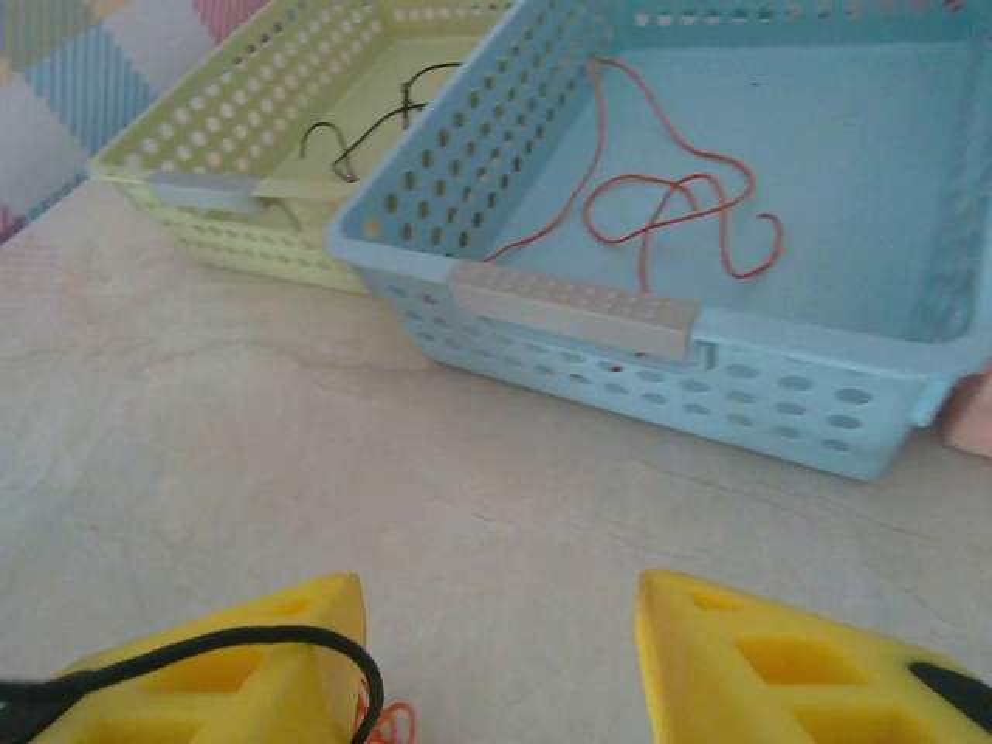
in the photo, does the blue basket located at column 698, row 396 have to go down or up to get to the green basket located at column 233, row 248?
up
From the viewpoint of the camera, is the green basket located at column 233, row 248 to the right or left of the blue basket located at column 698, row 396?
left
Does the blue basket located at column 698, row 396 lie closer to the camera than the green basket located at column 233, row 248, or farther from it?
closer
